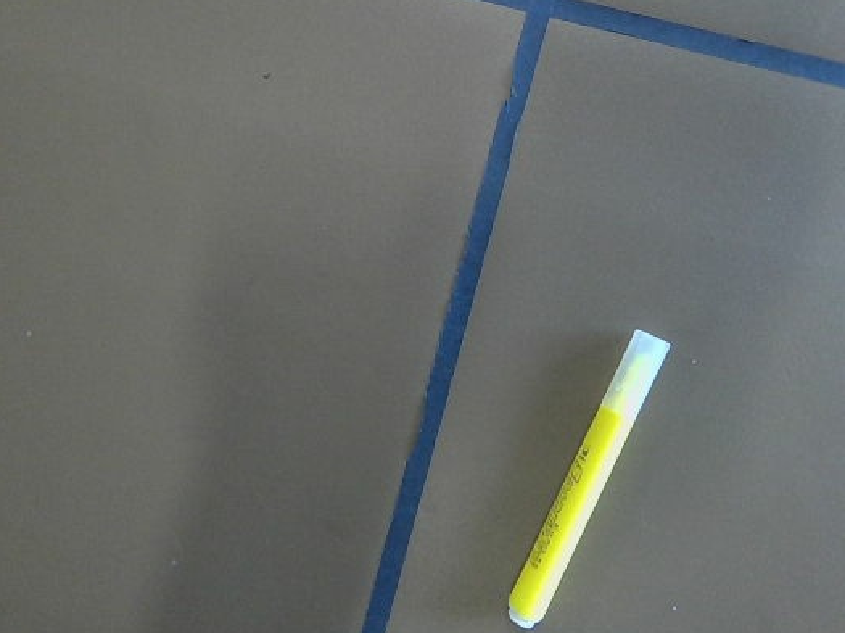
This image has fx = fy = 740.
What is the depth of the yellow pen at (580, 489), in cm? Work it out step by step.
Real size ~ 13.4 cm
Edge pixels: (518, 623), (653, 336)
Apparent size = sqrt((653 - 518)**2 + (623 - 336)**2) = 317 px
Depth = focal length * real size / apparent size = 740 * 13.4 / 317 = 31.3 cm
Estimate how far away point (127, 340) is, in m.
0.332
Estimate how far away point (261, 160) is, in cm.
33.0
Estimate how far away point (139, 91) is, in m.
0.333
